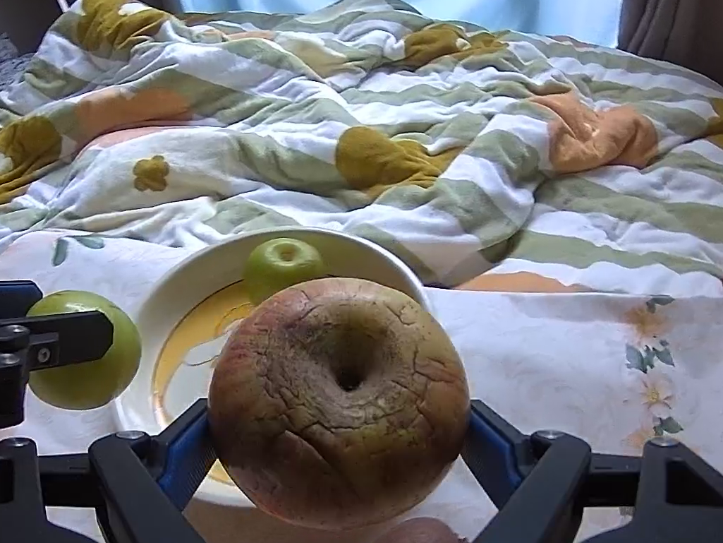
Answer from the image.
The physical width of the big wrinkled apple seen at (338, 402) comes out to 5.6 centimeters.
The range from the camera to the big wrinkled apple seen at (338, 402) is 10.4 centimeters.
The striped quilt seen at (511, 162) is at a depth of 66.2 centimeters.
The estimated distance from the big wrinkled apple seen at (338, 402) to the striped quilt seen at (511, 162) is 63.2 centimeters.
